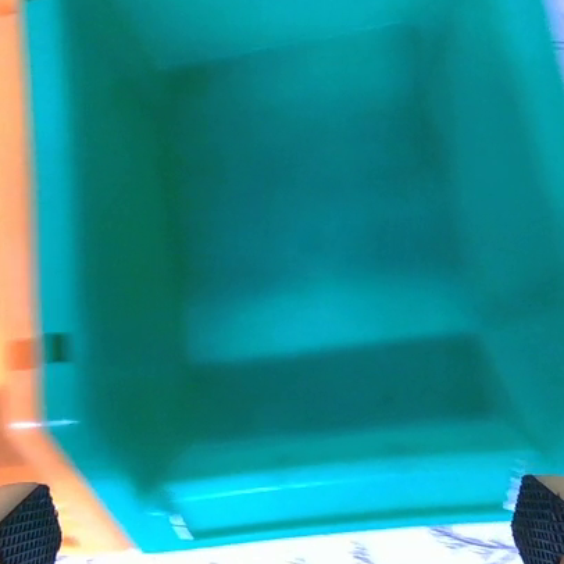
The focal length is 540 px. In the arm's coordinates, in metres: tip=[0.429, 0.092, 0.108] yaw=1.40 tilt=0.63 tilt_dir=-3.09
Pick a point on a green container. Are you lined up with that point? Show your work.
Green container: at (335, 309)
Spot straight below the gripper: (313, 468)
Offset right in the image ≈ 0.005 m
Offset up in the image ≈ 0.048 m
Image right, in the arm's axes = (cos(yaw), sin(yaw)) = (cos(1.40), sin(1.40)) = (0.170, 0.985)
Image up, in the arm's axes = (-sin(yaw), cos(yaw)) = (-0.985, 0.170)
Move = offset right × image right + offset up × image up = 0.005 × (0.170, 0.985) + 0.048 × (-0.985, 0.170) = (-0.046, 0.013) m
Goal = tip + move = (0.429, 0.092) + (-0.046, 0.013) = (0.383, 0.105) m
Length of the move = √((-0.046)² + 0.013²) = 0.048 m
Lined up (within 0.02 m)? 0.048 ≥ 0.02, so no
